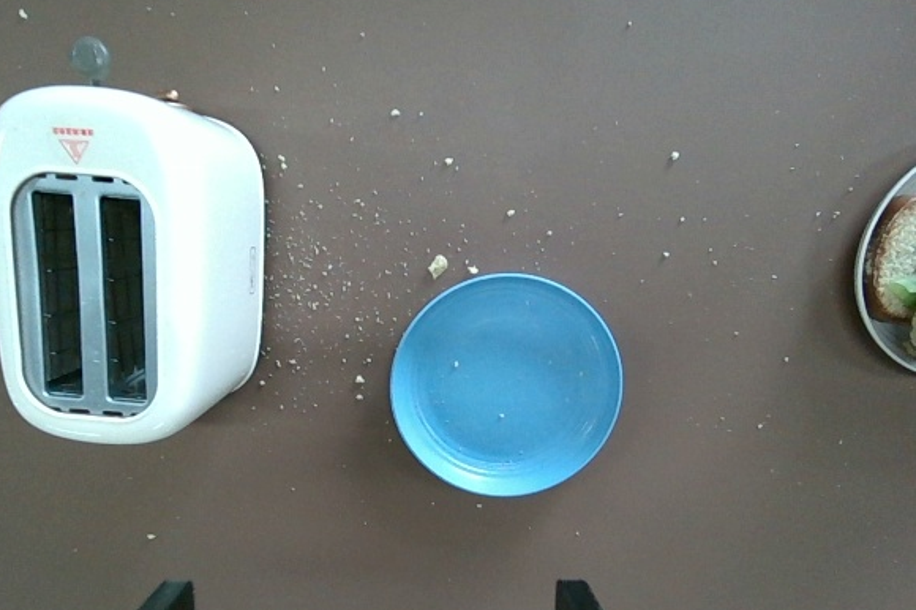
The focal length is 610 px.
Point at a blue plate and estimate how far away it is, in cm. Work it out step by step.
Location: (507, 367)
Endpoints: (390, 384), (621, 384)
Span in the image = 621 - 390 = 231 px
Physical span ≈ 19.7 cm
Distance from the camera = focal length * physical span / span in the image = 610 * 19.7 / 231 = 52.0 cm
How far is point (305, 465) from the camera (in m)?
0.570
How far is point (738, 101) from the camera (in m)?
0.485
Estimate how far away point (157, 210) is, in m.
0.360
